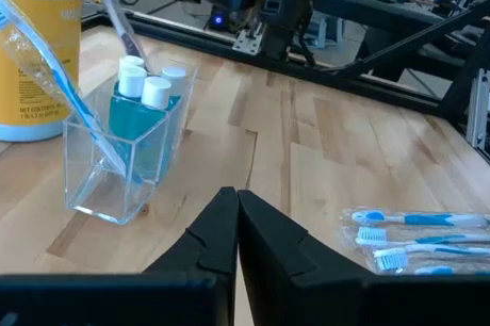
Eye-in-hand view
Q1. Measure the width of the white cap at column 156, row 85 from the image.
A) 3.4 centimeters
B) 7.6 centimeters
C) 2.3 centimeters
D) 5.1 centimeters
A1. C

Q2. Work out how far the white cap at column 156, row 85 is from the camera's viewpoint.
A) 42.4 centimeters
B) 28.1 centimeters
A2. B

